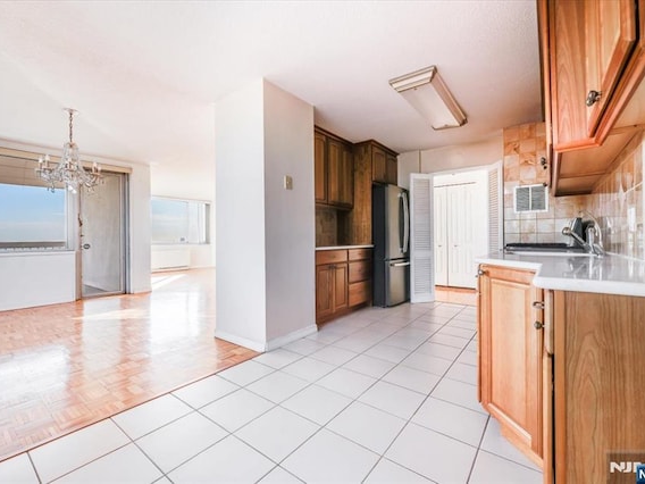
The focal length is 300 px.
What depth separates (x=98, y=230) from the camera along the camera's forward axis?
5.13 m

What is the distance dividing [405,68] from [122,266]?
18.2 feet

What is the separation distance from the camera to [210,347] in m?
2.73

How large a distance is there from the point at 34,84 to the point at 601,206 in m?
4.86

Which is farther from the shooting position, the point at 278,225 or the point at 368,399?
the point at 278,225

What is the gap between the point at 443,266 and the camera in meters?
6.02

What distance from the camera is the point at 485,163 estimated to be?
14.2ft

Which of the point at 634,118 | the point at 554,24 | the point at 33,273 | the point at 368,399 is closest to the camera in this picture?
the point at 634,118

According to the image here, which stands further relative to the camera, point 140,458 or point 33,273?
point 33,273

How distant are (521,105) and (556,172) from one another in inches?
63.6

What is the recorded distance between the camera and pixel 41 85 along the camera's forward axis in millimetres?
2635

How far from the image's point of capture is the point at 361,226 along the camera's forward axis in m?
4.39

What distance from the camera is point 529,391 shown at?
4.19 ft

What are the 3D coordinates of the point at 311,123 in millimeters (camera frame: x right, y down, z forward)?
(-121, -1268, 3160)

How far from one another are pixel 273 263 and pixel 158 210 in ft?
24.5

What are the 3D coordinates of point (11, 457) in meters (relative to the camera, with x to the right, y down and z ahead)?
(-1.43, 0.99, 1.32)

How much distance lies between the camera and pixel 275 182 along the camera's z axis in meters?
2.70

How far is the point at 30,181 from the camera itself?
437 cm

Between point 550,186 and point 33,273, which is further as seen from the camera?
point 33,273

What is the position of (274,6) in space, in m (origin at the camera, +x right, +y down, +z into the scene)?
(-0.29, -1.39, 1.74)

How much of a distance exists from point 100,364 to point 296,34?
2.91 m

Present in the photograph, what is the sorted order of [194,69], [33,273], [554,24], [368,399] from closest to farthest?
1. [554,24]
2. [368,399]
3. [194,69]
4. [33,273]

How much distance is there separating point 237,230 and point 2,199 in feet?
13.5
